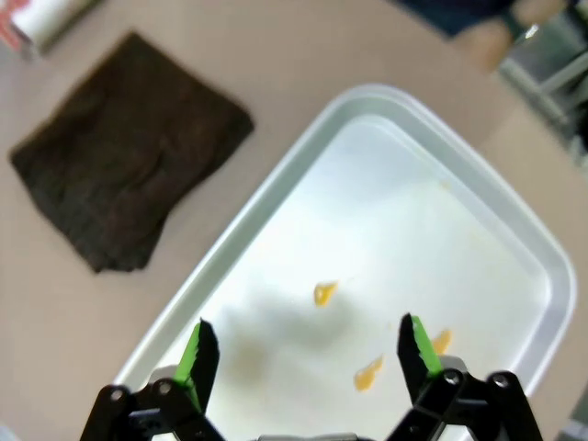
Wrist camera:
In terms of distance to the camera, between the silver tray at (x=514, y=230) and the spot at (x=114, y=289) the larger belongs to the silver tray at (x=514, y=230).
The estimated depth of the spot at (x=354, y=75) from the camera is 26.8 centimeters.
Out of the spot at (x=574, y=196) and the spot at (x=352, y=387), closest to the camera is the spot at (x=352, y=387).
Along the camera's viewing axis, the cloth at (x=129, y=152) is 22.8 centimeters out.
The distance from the camera to the spot at (x=521, y=130) is 28.2 centimeters.
